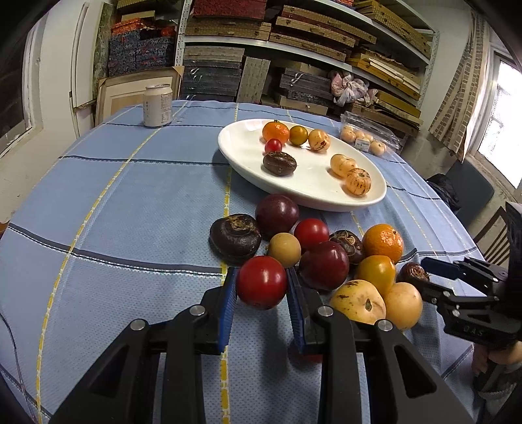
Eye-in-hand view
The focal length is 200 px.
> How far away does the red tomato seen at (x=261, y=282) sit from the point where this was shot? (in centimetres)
10.3 cm
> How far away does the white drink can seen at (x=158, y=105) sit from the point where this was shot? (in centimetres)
31.1 cm
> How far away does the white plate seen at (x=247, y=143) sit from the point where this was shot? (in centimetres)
30.7 cm
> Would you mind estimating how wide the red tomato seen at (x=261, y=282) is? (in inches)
1.1 in
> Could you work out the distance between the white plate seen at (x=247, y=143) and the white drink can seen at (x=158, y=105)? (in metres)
0.211 m
